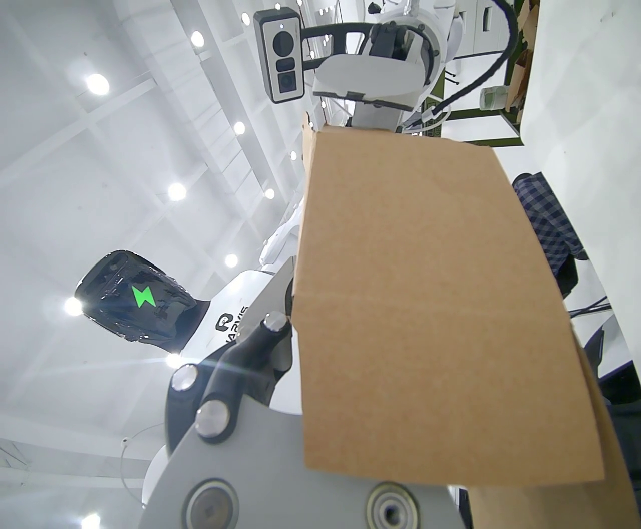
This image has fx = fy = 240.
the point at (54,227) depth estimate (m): 2.397
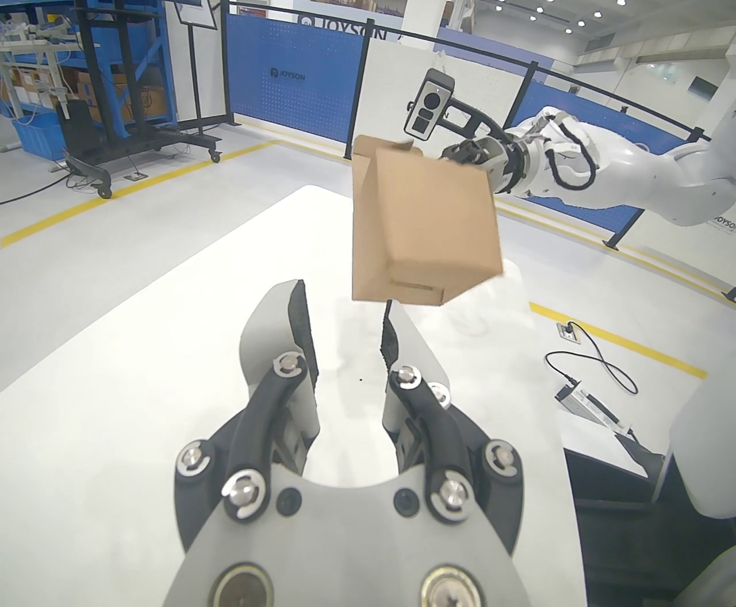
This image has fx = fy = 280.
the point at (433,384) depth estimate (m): 0.087
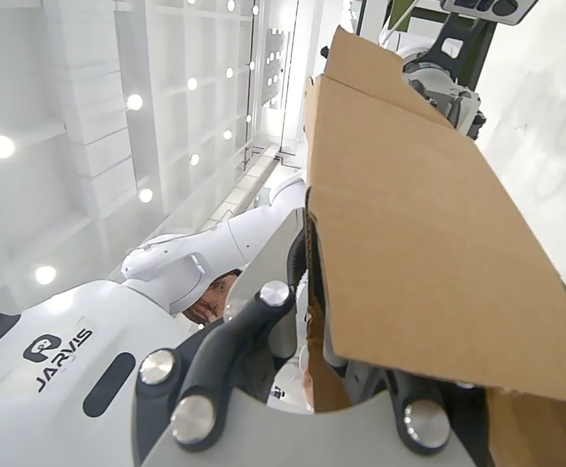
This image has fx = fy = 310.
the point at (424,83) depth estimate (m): 0.252
